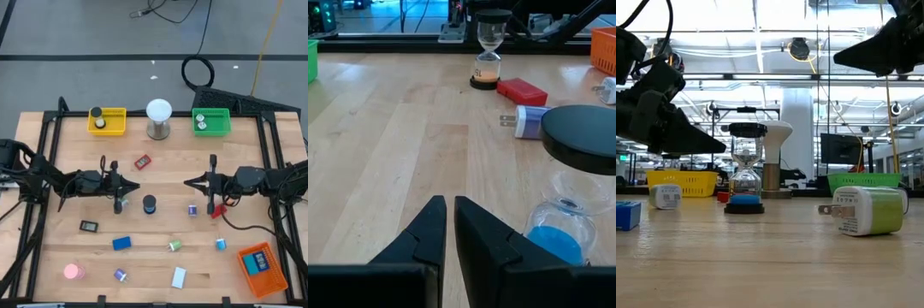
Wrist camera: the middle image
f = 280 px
Query: Calculate the gripper-frame translation, excluding approach, that aligns the gripper with the black cap at (x=601, y=138).
Result: 6.2 centimeters right; 2.5 centimeters up
Query: Ignoring left-right and up-down, how far ahead of the fingers along the tool axis is the black cap at (x=601, y=138)?
Result: 1.0 centimeters
